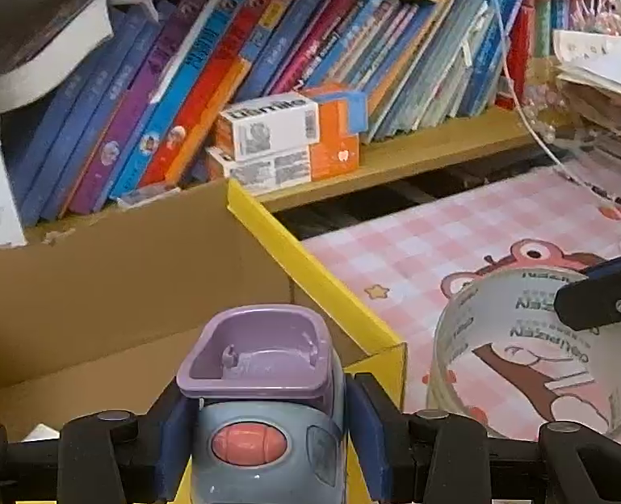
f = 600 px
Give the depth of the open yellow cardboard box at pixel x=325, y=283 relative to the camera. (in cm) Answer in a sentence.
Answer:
Its depth is about 31.8 centimeters.
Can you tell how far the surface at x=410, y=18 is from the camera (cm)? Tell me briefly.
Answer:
Looks like 63.5 centimeters.
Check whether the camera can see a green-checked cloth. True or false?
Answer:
False.
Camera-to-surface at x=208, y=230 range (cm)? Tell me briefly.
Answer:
Roughly 43.4 centimeters from the viewpoint.
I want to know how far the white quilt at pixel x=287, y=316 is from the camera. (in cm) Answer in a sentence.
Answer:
There isn't a white quilt in this view.
